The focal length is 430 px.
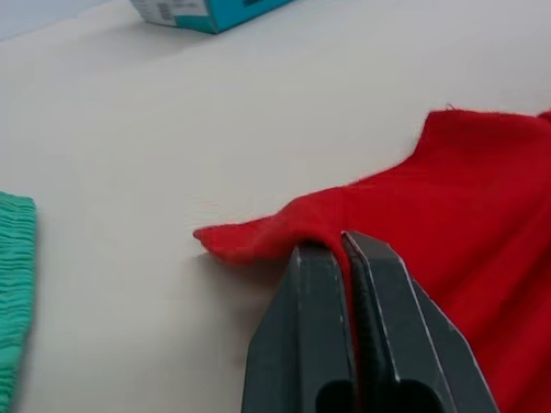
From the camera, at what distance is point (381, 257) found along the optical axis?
7.4cm

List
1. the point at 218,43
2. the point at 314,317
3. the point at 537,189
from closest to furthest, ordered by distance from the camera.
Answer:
1. the point at 314,317
2. the point at 537,189
3. the point at 218,43

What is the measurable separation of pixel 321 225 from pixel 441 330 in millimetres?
36

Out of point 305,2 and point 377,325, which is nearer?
point 377,325

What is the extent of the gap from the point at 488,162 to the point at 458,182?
1.6 centimetres

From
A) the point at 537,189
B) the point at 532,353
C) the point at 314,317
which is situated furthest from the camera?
the point at 537,189

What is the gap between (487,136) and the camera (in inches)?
6.19

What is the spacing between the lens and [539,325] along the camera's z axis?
3.87 inches

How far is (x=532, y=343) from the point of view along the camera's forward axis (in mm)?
95

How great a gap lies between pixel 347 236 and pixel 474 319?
0.137 ft

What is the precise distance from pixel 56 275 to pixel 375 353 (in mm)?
149

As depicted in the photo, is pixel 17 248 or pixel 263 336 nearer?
pixel 263 336

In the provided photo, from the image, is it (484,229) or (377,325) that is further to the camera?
(484,229)

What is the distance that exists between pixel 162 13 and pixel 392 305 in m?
0.429

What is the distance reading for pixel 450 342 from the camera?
61 millimetres

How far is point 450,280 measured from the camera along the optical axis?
0.360ft

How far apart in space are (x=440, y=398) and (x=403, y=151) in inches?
6.25

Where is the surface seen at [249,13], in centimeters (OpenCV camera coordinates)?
(-2.3, -17.6, 39.6)

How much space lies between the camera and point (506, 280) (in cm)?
11.0

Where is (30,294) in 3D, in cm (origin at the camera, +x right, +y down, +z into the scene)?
(-9.0, 3.2, 15.9)

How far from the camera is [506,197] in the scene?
0.424 feet

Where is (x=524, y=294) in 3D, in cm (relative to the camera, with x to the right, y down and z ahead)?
(6.4, 2.3, 10.8)

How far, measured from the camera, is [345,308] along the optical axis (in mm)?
65
